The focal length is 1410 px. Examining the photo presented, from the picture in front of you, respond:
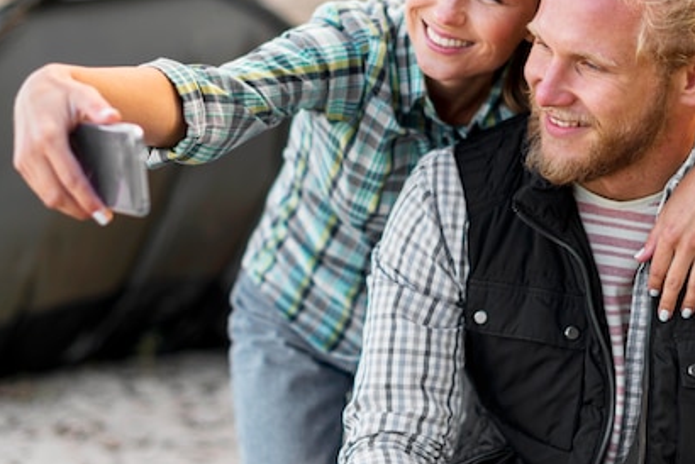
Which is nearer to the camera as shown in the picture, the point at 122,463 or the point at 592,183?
the point at 592,183

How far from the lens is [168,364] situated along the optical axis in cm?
399

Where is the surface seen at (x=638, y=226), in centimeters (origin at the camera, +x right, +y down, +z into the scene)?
(37, -1, 179)

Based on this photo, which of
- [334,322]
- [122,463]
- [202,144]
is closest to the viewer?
[202,144]

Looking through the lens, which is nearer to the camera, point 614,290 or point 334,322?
point 614,290

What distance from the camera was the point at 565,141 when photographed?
1687 mm

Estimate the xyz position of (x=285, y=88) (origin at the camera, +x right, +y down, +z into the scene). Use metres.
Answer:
(-0.08, -0.19, 1.86)

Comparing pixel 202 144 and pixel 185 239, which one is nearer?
pixel 202 144

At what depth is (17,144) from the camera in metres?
1.47

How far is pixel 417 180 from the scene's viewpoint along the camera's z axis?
6.03 feet

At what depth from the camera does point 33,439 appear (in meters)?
3.47

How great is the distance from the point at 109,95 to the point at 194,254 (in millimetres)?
2237

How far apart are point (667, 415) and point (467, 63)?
54 centimetres

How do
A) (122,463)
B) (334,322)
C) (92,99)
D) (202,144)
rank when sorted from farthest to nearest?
1. (122,463)
2. (334,322)
3. (202,144)
4. (92,99)

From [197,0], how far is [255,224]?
2.08 feet

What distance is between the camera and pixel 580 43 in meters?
1.66

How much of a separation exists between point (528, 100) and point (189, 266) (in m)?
1.96

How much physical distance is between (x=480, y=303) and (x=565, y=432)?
7.5 inches

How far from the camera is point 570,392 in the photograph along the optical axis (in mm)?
1748

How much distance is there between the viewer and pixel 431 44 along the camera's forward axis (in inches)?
74.5

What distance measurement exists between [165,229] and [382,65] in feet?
5.95

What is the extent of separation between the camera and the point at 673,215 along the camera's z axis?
1.71 m

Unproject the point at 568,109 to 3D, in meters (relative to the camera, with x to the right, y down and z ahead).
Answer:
(0.26, -0.15, 1.68)
